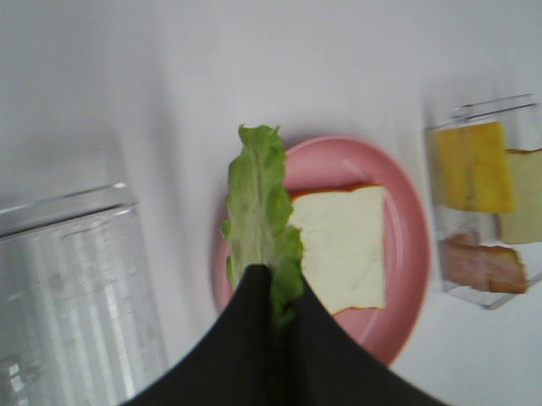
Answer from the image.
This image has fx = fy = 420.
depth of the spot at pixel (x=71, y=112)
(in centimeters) Somewhere near 26.5 cm.
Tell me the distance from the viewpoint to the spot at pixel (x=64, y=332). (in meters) Somewhere near 0.260 m.
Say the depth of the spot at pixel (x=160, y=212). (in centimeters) 29.3 cm from the camera.
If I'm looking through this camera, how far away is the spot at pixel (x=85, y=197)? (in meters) Somewhere near 0.268 m.
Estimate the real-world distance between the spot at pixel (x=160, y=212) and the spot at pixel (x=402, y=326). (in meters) Around 0.240 m.
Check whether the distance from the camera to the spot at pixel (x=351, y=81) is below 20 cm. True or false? false
